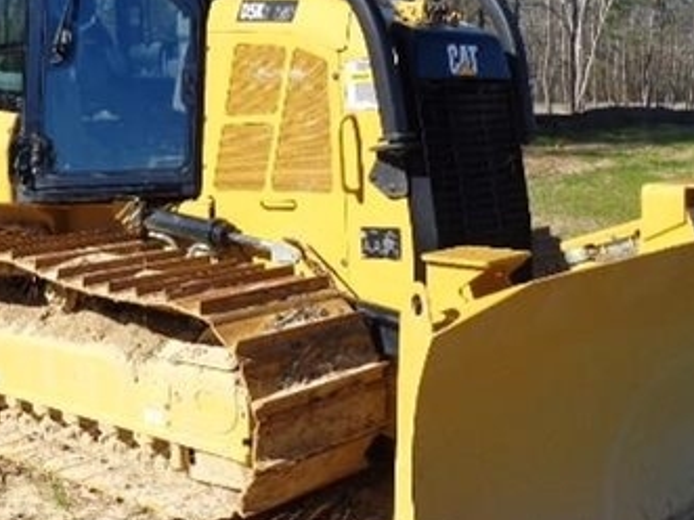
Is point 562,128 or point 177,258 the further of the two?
point 562,128

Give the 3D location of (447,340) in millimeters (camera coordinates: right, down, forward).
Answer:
(284, 228, 3488)

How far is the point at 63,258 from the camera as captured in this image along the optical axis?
510 centimetres

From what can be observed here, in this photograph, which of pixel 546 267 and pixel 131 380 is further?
pixel 546 267

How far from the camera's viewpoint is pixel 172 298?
4340 millimetres

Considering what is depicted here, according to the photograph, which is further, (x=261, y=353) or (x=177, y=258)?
(x=177, y=258)

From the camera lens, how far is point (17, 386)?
529cm

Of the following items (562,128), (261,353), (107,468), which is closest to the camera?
(261,353)

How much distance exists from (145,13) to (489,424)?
8.35 feet

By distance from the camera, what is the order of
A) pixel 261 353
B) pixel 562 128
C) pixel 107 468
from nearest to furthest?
1. pixel 261 353
2. pixel 107 468
3. pixel 562 128

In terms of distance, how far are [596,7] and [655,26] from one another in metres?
11.8

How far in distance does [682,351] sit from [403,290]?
1.10 m

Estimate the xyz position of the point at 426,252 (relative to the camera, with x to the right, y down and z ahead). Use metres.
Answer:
(0.29, -0.03, 4.43)

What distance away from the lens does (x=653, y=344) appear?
14.7 ft

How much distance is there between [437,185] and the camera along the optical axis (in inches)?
179

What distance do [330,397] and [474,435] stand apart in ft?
2.20

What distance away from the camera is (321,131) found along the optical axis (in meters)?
4.68

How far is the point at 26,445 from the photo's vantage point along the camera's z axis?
206 inches

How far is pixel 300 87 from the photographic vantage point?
474 cm

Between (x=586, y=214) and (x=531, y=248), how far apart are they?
8.40 metres

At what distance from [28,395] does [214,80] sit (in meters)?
1.58

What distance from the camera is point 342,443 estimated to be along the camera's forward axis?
429 centimetres

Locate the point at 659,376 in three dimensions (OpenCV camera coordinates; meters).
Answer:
(1.14, 0.42, 4.53)
